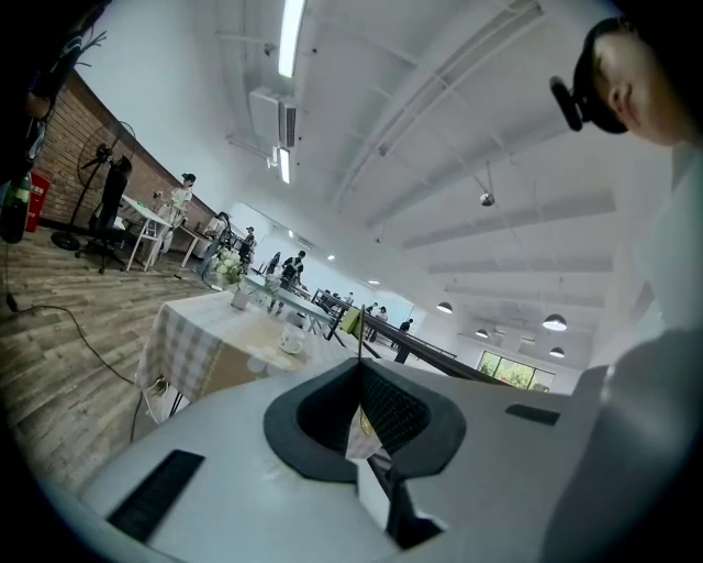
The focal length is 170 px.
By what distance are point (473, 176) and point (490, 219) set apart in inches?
37.51

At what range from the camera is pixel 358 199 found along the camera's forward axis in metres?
3.819

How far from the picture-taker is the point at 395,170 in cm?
258.1

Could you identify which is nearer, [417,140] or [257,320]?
[257,320]

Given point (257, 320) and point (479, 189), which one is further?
point (479, 189)

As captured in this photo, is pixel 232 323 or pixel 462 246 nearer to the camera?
pixel 232 323

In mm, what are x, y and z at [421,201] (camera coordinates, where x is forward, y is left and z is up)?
(2901, -1364, 1588)

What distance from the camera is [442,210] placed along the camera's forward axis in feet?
9.285

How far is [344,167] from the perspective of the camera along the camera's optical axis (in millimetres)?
2976

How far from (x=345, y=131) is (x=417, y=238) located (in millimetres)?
2903

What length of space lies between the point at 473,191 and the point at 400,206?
1.539m

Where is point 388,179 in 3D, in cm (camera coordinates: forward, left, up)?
(284.2, -71.1, 198.7)

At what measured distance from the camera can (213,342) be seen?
42.7cm

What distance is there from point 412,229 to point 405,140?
2125 millimetres

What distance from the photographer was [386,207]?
11.896 ft

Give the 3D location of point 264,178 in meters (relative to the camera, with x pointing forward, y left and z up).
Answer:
(3.880, 2.435, 2.928)

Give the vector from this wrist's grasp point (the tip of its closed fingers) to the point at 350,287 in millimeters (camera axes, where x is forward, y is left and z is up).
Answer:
(4776, 17, -78)

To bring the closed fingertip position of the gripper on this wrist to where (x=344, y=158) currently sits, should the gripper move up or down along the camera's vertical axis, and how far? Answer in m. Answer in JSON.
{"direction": "up", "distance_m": 2.439}

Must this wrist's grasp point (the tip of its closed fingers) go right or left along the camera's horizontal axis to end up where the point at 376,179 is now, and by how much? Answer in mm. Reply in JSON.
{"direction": "right", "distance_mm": 489}

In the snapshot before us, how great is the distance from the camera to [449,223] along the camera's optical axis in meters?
3.000

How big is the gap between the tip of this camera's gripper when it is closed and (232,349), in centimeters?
54.4

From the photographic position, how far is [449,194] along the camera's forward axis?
7.927 ft

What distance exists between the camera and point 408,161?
2283mm

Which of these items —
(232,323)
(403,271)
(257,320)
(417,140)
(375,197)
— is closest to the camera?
(232,323)

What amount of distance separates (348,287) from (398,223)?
225.3 cm

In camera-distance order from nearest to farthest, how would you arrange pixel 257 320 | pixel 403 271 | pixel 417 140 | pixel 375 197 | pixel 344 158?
pixel 257 320 < pixel 417 140 < pixel 344 158 < pixel 375 197 < pixel 403 271

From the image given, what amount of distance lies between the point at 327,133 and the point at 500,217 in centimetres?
331.5
